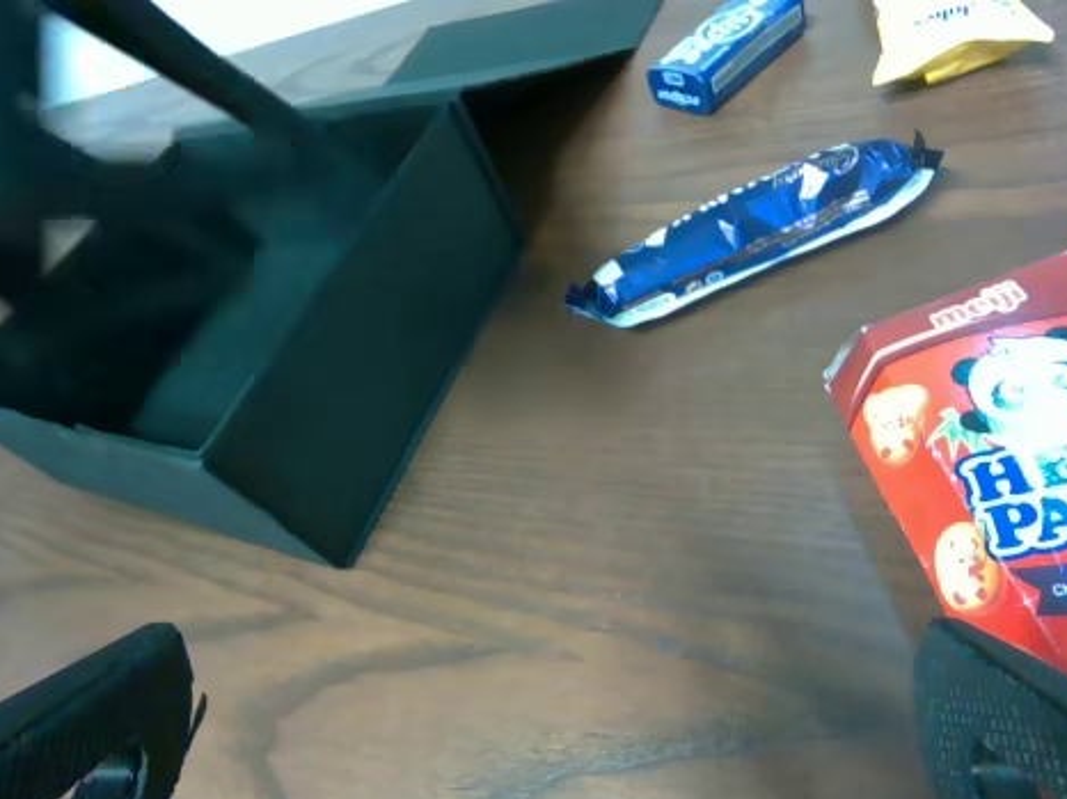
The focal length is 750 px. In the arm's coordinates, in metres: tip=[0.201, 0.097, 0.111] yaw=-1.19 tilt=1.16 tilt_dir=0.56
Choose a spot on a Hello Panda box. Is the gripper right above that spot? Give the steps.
Hello Panda box: pixel (1065, 495)
Spot straight below the gripper: below the picture
Gap right in the picture ≈ 0.090 m
Gap up in the picture ≈ 0.056 m
Picture right, in the arm's axes = (cos(yaw), sin(yaw)) = (cos(-1.19), sin(-1.19)) = (0.372, -0.928)
Picture up, in the arm's axes = (-sin(yaw), cos(yaw)) = (0.928, 0.372)
Move = gap right * picture right + gap up * picture up = 0.090 * (0.372, -0.928) + 0.056 * (0.928, 0.372) = (0.085, -0.063) m
Target = tip + move = (0.201, 0.097) + (0.085, -0.063) = (0.286, 0.034) m
Length of the move = sqrt(0.085^2 + (-0.063)^2) = 0.106 m
Lined up (within 0.02 m)? 0.106 >= 0.02, so no
